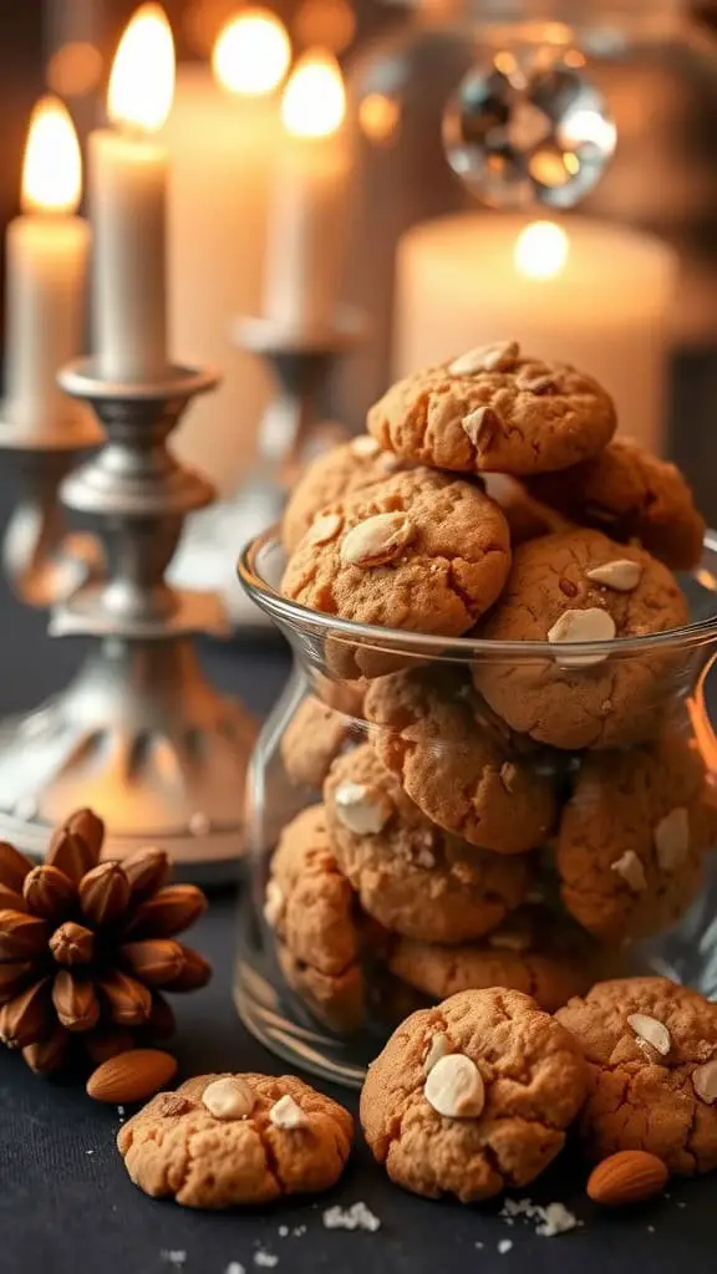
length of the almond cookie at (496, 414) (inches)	2.1
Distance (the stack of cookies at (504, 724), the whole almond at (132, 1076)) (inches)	4.6
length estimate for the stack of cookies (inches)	5.7
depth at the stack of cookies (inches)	23.9
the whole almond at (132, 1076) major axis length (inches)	0.8
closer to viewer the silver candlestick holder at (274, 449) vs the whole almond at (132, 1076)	whole almond
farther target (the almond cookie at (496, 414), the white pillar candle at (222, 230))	white pillar candle
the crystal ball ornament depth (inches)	32.3
